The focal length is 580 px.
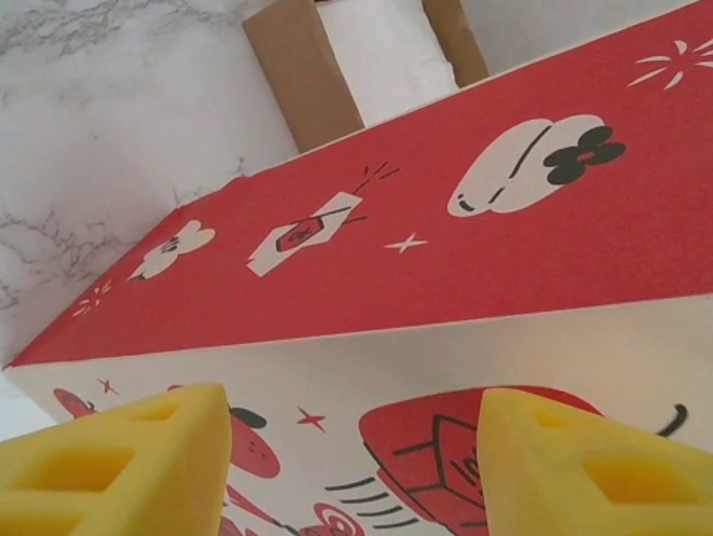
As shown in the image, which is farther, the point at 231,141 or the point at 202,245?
the point at 231,141

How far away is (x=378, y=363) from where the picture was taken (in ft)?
0.383

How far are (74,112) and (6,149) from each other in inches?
1.47

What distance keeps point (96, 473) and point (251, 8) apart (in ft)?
1.159

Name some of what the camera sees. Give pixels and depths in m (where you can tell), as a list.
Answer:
- brown napkin box (360, 47): 0.404 m
- printed bag wall (545, 210)

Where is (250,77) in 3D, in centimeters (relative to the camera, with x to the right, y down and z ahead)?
(-6.7, -11.9, 35.5)

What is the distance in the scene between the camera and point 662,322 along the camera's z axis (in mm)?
82

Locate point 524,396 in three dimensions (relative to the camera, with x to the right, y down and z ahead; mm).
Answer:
(25, 19, 87)

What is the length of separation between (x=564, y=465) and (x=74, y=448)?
0.191 ft

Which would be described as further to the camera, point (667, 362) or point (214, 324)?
point (214, 324)

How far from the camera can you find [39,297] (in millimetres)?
238

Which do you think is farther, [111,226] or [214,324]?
[111,226]

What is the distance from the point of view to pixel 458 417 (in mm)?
115

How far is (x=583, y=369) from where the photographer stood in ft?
0.308

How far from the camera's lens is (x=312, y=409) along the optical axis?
13.8 cm

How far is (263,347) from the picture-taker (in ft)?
0.435

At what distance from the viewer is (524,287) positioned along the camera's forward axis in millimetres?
98

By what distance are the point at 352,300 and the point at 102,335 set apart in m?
0.110
